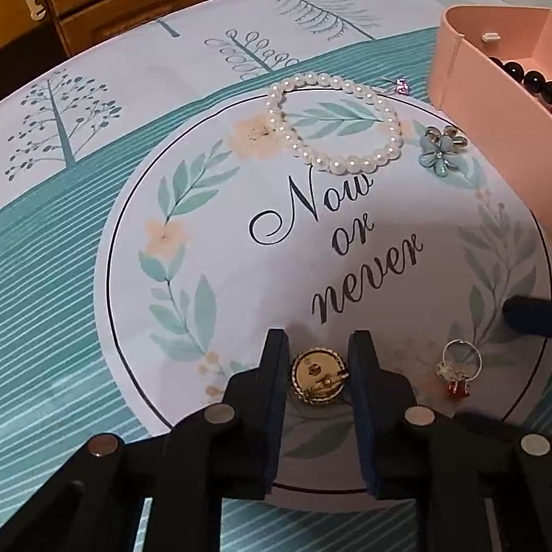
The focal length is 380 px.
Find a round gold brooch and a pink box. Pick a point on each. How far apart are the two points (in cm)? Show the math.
Round gold brooch: at (317, 376), depth: about 12.5 cm
Pink box: at (518, 150), depth: about 15.5 cm
Difference across the image: about 13.0 cm
Depth difference = 15.5 - 12.5 = 3.0 cm
Straight-line distance = sqrt(difference across the image^2 + depth difference^2) = sqrt(13.0^2 + 3.0^2) = 13.3 cm
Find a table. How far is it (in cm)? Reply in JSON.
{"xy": [4, 311], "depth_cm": 13.4}
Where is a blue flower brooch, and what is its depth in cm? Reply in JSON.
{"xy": [440, 150], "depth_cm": 17.5}
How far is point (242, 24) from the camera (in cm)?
25.2
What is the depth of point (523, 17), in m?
0.198
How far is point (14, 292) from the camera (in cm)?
13.9
